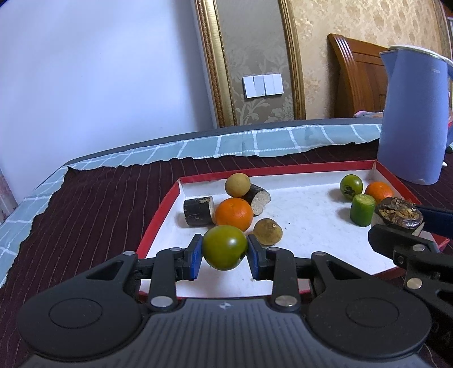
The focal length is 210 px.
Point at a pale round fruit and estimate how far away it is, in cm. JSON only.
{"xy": [237, 185], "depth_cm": 24.6}
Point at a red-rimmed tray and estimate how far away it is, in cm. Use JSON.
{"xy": [158, 223], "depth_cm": 24.3}
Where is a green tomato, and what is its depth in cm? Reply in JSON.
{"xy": [224, 247], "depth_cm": 13.4}
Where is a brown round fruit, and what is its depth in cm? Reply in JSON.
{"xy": [267, 231], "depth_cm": 21.0}
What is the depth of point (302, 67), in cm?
83.9
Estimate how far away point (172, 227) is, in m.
0.266
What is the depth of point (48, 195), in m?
0.449
